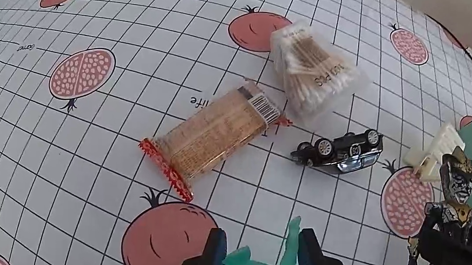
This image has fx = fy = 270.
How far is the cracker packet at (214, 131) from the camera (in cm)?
20.7
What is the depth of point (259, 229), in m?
0.186
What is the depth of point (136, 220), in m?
0.178
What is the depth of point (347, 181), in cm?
21.0
